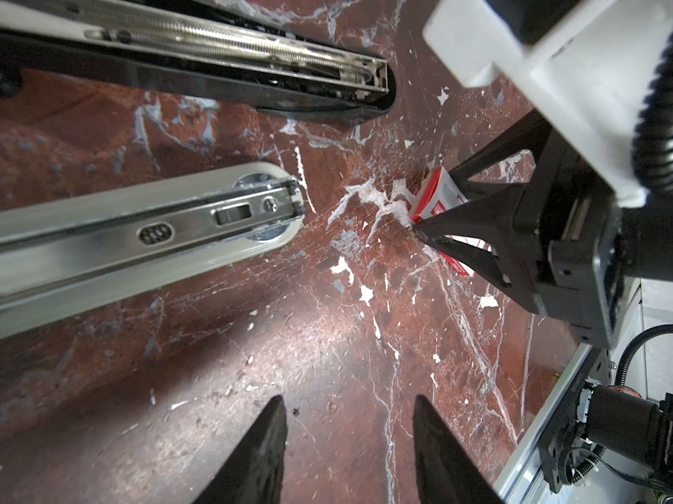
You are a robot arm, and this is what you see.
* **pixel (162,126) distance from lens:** 11.3 centimeters
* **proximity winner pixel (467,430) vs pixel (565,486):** Pixel (467,430)
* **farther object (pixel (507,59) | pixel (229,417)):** Pixel (229,417)
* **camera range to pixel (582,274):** 9.1 centimeters
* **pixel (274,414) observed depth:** 8.4 centimeters
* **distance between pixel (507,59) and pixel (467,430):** 24.5 centimeters
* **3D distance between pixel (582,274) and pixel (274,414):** 10.8 centimeters
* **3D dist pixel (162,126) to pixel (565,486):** 50.8 centimeters
